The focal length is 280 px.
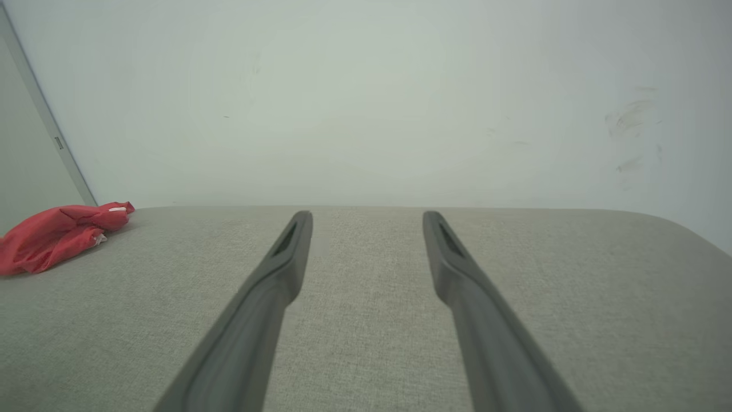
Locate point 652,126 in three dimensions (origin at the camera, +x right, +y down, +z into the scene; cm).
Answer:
(53.7, -14.1, 49.4)

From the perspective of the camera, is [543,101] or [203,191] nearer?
[543,101]

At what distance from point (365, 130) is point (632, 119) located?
51.0 cm

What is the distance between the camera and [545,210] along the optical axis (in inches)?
17.47

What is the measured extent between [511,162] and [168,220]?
693mm

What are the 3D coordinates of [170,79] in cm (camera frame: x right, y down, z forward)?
(-46.9, -29.7, 65.7)

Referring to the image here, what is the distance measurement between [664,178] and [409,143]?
512 millimetres

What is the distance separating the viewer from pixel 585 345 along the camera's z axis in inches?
8.68

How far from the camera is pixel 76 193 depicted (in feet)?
2.774

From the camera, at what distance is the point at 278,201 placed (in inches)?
29.08

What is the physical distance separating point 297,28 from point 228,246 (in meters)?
0.447

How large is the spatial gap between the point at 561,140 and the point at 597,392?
1.599 feet

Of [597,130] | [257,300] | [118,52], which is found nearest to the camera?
[257,300]

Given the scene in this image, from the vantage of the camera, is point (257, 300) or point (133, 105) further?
point (133, 105)

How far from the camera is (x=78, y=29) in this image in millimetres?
650

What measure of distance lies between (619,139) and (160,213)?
36.67 inches

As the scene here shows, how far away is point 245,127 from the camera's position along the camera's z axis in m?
0.670

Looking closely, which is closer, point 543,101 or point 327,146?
point 543,101

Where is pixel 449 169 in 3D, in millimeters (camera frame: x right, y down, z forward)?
(184, -73, 609)

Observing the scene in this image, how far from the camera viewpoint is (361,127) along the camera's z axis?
2.008 feet

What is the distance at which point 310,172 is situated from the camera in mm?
682

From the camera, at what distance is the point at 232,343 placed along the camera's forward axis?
0.061 m

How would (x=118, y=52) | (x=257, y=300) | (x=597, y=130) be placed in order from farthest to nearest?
(x=118, y=52) > (x=597, y=130) > (x=257, y=300)
